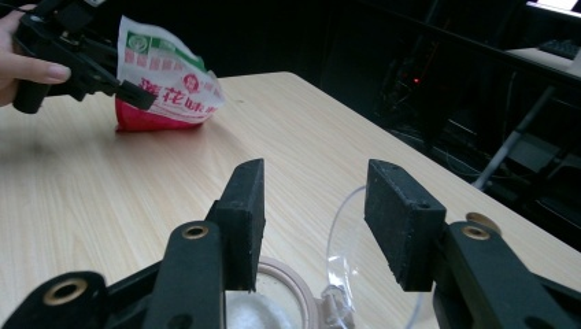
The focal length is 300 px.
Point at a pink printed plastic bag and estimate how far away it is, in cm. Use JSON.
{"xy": [158, 65], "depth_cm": 34.5}
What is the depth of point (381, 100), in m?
1.838
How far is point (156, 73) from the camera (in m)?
0.350
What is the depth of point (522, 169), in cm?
146.8
